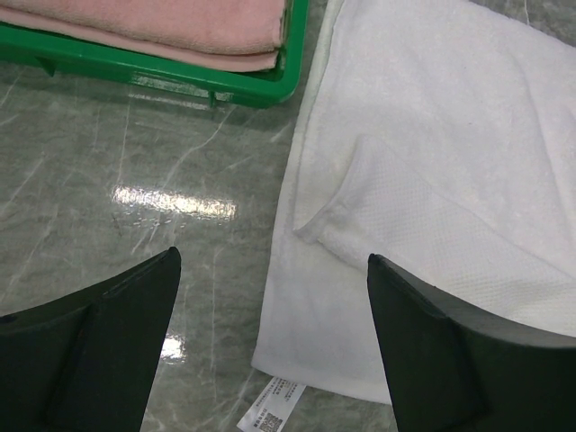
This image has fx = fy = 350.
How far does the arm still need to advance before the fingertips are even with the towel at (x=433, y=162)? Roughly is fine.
Estimated 0.17 m.

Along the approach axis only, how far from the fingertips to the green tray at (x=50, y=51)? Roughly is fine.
The green tray at (x=50, y=51): 0.15 m.

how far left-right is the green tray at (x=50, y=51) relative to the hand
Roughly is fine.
From here, 0.15 m to the left.

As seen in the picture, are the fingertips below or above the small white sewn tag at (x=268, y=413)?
The fingertips appear above the small white sewn tag at (x=268, y=413) in the picture.

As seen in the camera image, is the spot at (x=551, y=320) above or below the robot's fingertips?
In the camera image, the spot at (x=551, y=320) is below the robot's fingertips.

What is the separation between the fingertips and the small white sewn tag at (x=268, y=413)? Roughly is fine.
Distance is 0.20 m.

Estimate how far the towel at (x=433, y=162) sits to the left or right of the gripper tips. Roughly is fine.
Should be 0.14 m to the right.

